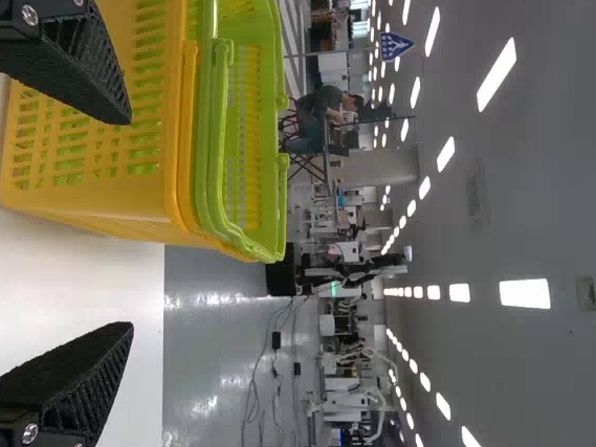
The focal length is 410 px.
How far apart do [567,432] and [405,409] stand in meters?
5.702

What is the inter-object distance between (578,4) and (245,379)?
394.9 cm

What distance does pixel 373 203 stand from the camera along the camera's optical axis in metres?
8.632

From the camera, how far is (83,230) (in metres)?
0.466

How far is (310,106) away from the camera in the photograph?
16.127 ft

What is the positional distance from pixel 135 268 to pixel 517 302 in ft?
15.284

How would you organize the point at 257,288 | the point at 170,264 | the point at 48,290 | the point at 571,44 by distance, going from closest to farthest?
the point at 48,290 → the point at 170,264 → the point at 571,44 → the point at 257,288

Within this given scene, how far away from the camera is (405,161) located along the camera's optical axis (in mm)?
7922

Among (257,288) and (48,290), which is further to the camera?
(257,288)

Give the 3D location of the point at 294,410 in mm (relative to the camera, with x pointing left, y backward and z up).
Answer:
(44, -5834, -2662)

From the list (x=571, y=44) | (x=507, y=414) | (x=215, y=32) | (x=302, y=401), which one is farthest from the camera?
(x=302, y=401)

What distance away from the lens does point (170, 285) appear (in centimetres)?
227.2

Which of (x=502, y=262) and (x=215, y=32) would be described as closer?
(x=215, y=32)

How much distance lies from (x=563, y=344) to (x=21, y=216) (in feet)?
13.730

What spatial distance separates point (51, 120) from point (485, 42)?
5.560 meters

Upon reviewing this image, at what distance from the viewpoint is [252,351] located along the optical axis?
3.863m

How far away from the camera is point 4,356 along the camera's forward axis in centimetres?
35.9

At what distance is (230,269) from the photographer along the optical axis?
3348 mm

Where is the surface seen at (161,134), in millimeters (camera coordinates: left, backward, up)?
(99, -297, 65)

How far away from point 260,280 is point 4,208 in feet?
13.074

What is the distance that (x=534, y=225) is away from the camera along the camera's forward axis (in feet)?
12.946

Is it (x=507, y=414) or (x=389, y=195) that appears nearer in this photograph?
(x=507, y=414)

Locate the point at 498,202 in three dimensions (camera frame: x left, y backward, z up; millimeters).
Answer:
(-2344, -4833, 247)
